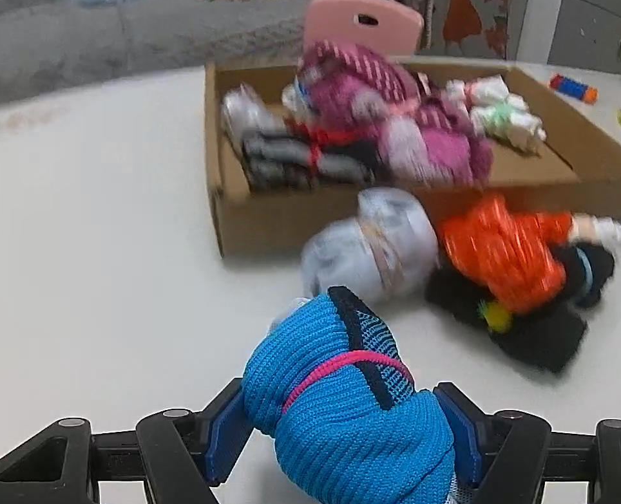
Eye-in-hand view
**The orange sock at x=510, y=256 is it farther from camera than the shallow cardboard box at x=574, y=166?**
No

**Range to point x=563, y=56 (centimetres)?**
132.8 cm

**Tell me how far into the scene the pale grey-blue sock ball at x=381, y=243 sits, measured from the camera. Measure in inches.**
9.2 in

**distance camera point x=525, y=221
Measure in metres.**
0.273 m

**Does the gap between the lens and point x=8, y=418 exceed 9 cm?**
Yes

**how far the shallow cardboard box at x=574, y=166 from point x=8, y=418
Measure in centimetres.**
46.1 cm

